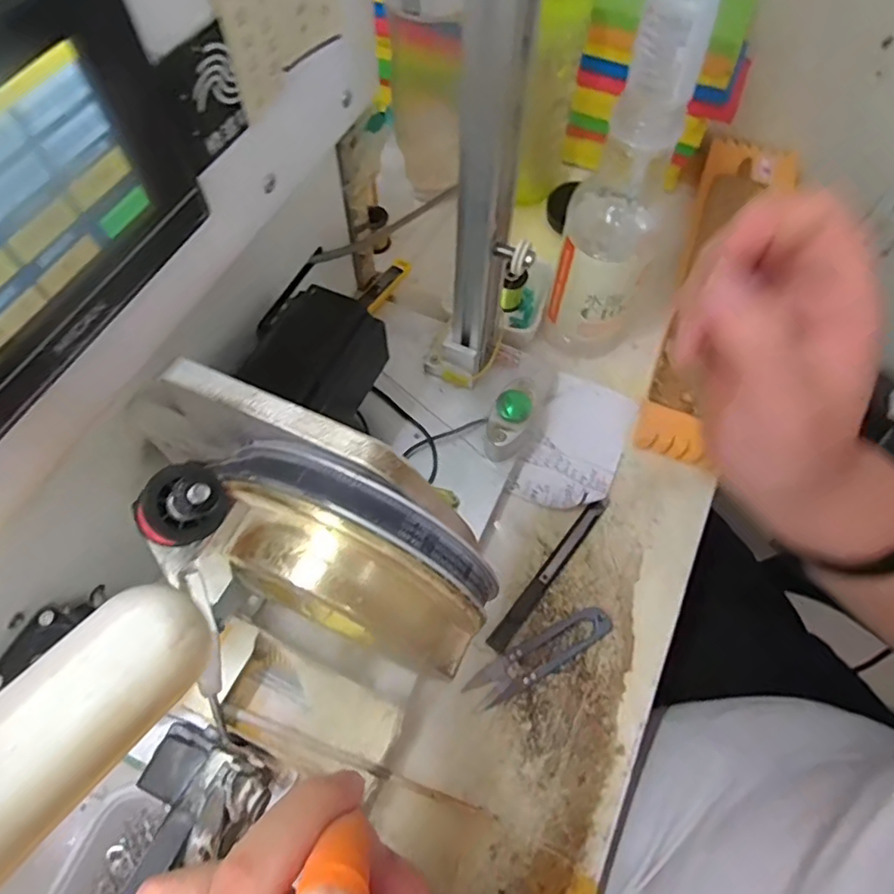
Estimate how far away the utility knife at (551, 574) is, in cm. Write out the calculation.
Opposite edges: (603, 500), (492, 649)
Real span across the view ≈ 12.3 cm
Span in pixels = √((603 - 492)² + (649 - 500)²) = 186 px
Focal length ≈ 580 px
Distance from the camera = focal length · real span / span in pixels = 580 · 12.3 / 186 = 38.4 cm
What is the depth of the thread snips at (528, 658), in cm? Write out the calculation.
Opposite edges: (464, 692), (605, 612)
Real span across the view ≈ 10.1 cm
Span in pixels = √((605 - 464)² + (692 - 612)²) = 162 px
Distance from the camera = focal length · real span / span in pixels = 580 · 10.1 / 162 = 36.2 cm
